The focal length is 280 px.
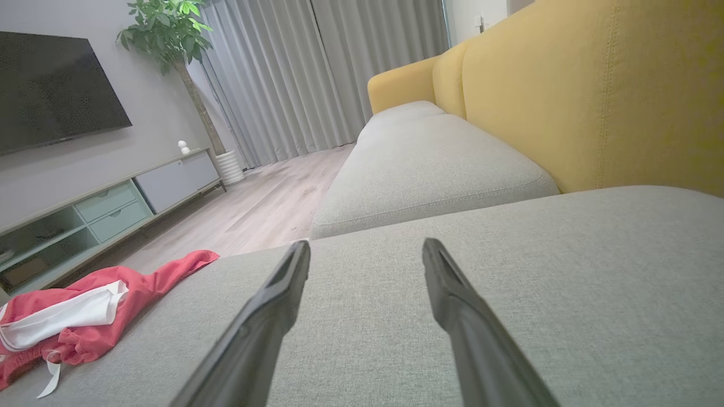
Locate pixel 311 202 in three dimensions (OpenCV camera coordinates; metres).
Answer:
(-0.346, -0.160, 1.882)

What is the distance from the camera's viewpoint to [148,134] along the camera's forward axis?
259.3 cm

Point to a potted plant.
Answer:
[169, 33]

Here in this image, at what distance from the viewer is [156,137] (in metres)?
2.666

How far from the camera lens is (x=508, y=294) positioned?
24.9 centimetres

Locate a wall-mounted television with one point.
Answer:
(50, 85)

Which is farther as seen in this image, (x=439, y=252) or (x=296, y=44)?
(x=296, y=44)

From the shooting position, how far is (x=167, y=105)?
2836 mm

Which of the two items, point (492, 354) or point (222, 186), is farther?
point (222, 186)

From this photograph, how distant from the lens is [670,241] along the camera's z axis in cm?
25.9

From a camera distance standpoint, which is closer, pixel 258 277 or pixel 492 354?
pixel 492 354

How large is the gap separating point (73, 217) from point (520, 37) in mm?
2430

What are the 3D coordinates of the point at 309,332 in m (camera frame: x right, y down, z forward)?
(-0.052, 0.103, 0.271)

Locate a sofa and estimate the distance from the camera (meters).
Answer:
(430,164), 0.706 meters

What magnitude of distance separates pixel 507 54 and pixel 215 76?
3846 millimetres

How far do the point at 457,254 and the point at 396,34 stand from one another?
11.638 feet

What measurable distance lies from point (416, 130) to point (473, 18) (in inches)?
59.27

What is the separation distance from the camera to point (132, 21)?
2.553 meters

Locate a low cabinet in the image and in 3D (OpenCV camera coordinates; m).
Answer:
[112, 203], at (-1.722, -0.156, 1.876)

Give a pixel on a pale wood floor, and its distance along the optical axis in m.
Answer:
[266, 208], 2.055 m

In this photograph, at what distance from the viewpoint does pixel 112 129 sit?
7.196 feet

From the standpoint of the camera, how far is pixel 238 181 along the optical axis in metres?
3.349
